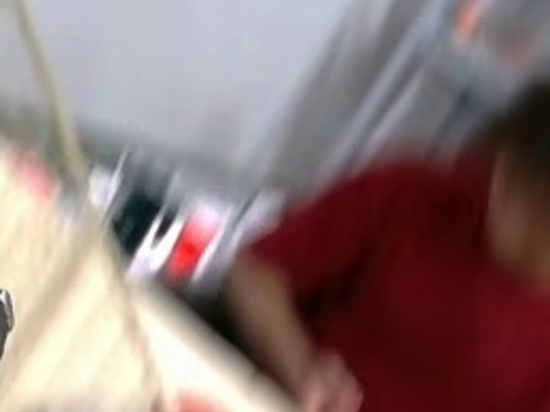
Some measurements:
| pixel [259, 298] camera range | 94.1 cm |
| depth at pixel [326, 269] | 94.1 cm |
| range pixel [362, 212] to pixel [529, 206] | 17.6 cm |
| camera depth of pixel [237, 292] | 94.8 cm |
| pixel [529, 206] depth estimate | 86.5 cm |
